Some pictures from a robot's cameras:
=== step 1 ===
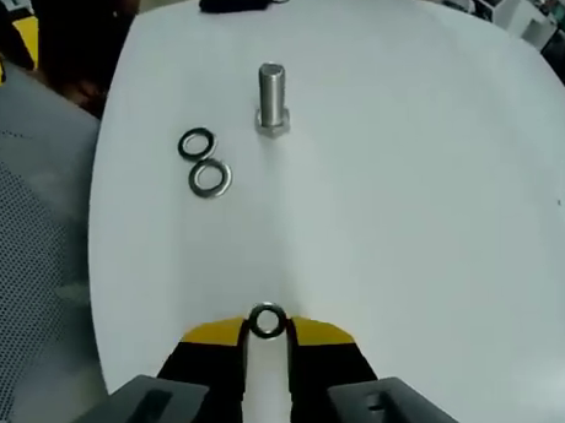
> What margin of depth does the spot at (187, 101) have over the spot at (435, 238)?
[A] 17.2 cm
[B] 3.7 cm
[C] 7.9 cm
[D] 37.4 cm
[B]
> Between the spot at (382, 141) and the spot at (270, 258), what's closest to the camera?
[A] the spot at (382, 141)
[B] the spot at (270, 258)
[B]
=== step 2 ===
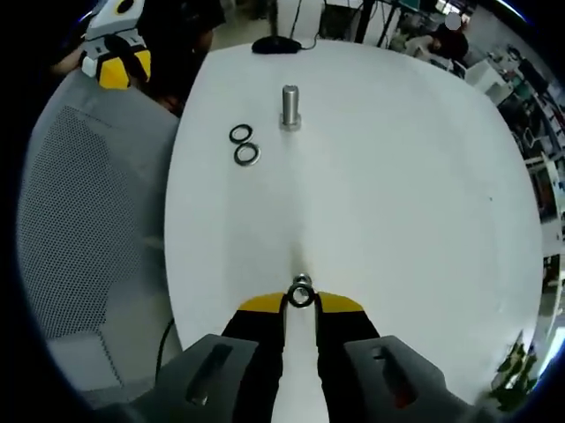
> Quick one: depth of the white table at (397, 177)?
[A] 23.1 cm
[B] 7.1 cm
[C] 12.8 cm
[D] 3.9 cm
[A]
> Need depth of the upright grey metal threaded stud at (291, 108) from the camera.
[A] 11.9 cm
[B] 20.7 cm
[B]
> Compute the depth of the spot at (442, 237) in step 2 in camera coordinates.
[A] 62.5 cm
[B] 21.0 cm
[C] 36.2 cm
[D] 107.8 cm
[B]
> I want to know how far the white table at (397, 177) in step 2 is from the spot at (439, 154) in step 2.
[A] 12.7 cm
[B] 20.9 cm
[A]
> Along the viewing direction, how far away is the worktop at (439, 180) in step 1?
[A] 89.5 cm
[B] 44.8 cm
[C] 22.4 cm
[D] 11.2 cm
[C]
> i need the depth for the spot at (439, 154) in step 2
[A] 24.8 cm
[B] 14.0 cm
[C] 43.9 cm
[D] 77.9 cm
[A]
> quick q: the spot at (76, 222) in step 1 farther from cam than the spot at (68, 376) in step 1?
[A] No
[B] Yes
[B]
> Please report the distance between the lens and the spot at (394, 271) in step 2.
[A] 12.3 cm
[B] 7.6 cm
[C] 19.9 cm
[C]
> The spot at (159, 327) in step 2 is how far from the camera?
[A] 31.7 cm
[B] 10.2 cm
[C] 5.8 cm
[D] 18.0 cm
[D]
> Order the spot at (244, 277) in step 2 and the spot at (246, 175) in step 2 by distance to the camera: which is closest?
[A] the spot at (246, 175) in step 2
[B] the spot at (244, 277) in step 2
[B]
